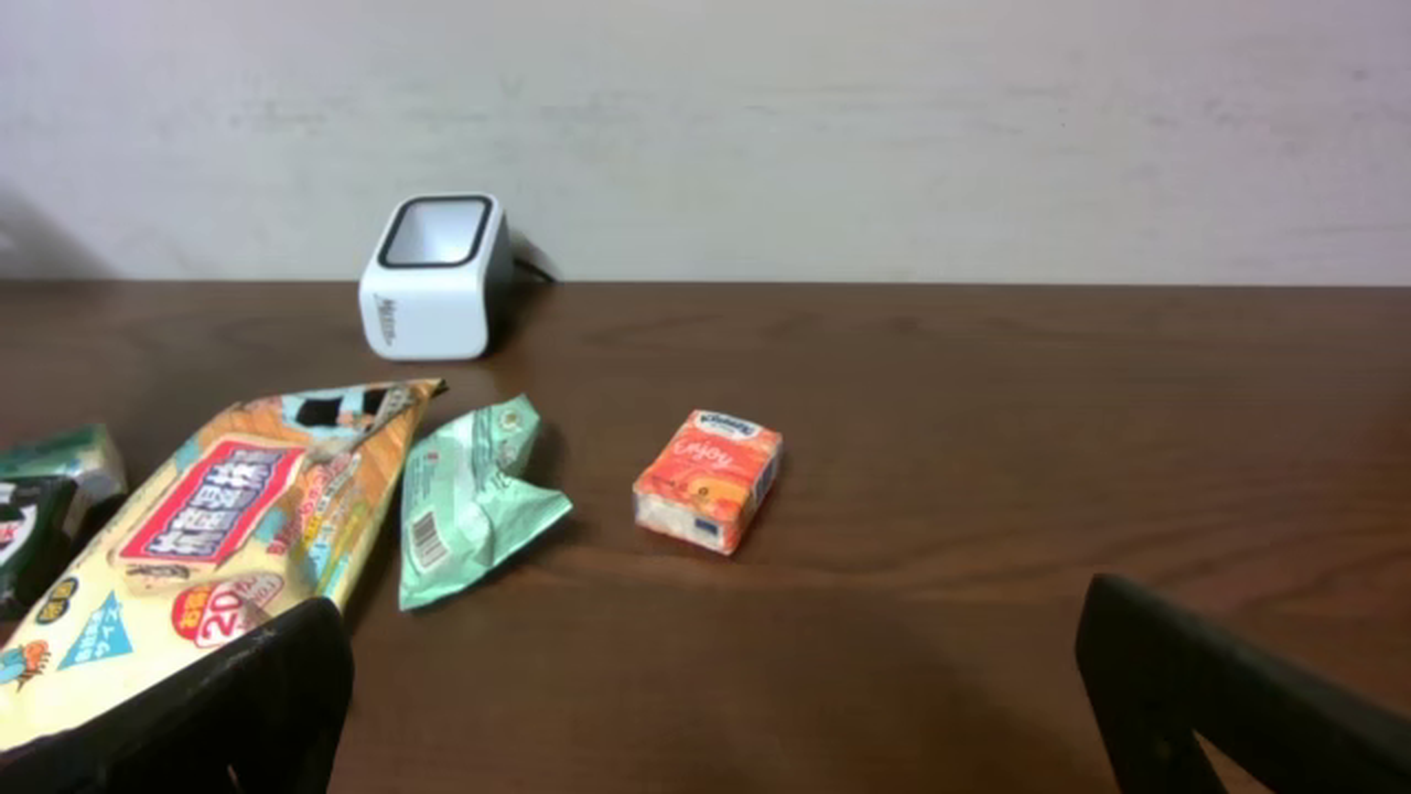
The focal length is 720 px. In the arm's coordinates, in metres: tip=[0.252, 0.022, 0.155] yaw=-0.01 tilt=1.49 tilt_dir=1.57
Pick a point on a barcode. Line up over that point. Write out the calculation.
Barcode: pixel (428, 550)
Spot straight below the gripper: below the image
Offset right in the image ≈ -0.123 m
Offset up in the image ≈ 0.170 m
Image right, in the arm's axes = (cos(yaw), sin(yaw)) = (cos(-0.01), sin(-0.01)) = (1.000, -0.010)
Image up, in the arm's axes = (-sin(yaw), cos(yaw)) = (0.010, 1.000)
Move = offset right × image right + offset up × image up = -0.123 × (1.000, -0.010) + 0.170 × (0.010, 1.000) = (-0.121, 0.171) m
Target = tip + move = (0.252, 0.022) + (-0.121, 0.171) = (0.131, 0.193) m
Distance to move = √((-0.121)² + 0.171²) = 0.209 m
Lined up to begin with (within 0.02 m)? 0.209 ≥ 0.02, so no
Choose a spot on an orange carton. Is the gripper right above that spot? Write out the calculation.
Orange carton: pixel (702, 486)
Spot straight below the gripper: below the image
Offset right in the image ≈ -0.004 m
Offset up in the image ≈ 0.202 m
Image right, in the arm's axes = (cos(yaw), sin(yaw)) = (cos(-0.01), sin(-0.01)) = (1.000, -0.010)
Image up, in the arm's axes = (-sin(yaw), cos(yaw)) = (0.010, 1.000)
Move = offset right × image right + offset up × image up = -0.004 × (1.000, -0.010) + 0.202 × (0.010, 1.000) = (-0.002, 0.202) m
Target = tip + move = (0.252, 0.022) + (-0.002, 0.202) = (0.250, 0.224) m
Distance to move = √((-0.002)² + 0.202²) = 0.202 m
Lined up (within 0.02 m)? 0.202 ≥ 0.02, so no
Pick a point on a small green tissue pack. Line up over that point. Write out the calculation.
Small green tissue pack: pixel (477, 510)
Spot straight below the gripper: below the image
Offset right in the image ≈ -0.102 m
Offset up in the image ≈ 0.178 m
Image right, in the arm's axes = (cos(yaw), sin(yaw)) = (cos(-0.01), sin(-0.01)) = (1.000, -0.010)
Image up, in the arm's axes = (-sin(yaw), cos(yaw)) = (0.010, 1.000)
Move = offset right × image right + offset up × image up = -0.102 × (1.000, -0.010) + 0.178 × (0.010, 1.000) = (-0.100, 0.179) m
Target = tip + move = (0.252, 0.022) + (-0.100, 0.179) = (0.152, 0.201) m
Distance to move = √((-0.100)² + 0.179²) = 0.205 m
Lined up to begin with (within 0.02 m)? 0.205 ≥ 0.02, so no
